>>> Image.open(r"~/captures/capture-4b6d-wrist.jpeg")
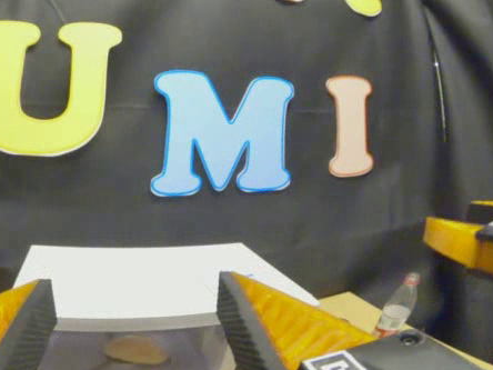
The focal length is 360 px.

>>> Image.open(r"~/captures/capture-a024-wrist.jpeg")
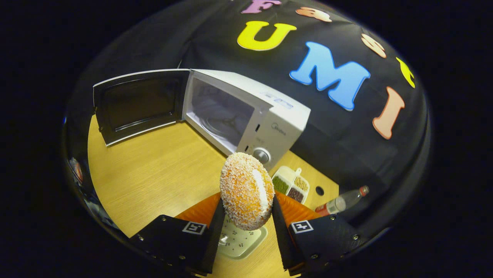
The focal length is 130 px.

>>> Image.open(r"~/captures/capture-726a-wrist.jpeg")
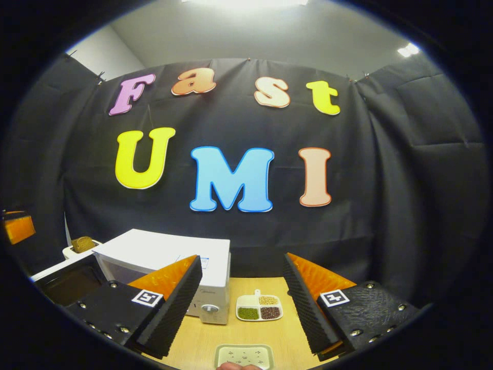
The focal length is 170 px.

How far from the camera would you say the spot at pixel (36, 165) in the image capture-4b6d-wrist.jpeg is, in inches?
Approximately 25 inches
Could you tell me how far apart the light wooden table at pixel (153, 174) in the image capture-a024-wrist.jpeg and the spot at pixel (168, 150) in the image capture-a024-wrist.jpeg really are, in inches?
Approximately 4 inches
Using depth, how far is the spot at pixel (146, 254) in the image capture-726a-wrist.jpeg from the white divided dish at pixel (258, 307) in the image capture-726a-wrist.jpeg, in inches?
Approximately 17 inches
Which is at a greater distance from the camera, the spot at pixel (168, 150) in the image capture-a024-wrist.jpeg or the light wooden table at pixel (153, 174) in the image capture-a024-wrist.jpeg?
The spot at pixel (168, 150) in the image capture-a024-wrist.jpeg
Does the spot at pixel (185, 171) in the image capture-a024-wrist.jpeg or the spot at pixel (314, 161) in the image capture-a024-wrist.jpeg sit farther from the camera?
The spot at pixel (314, 161) in the image capture-a024-wrist.jpeg
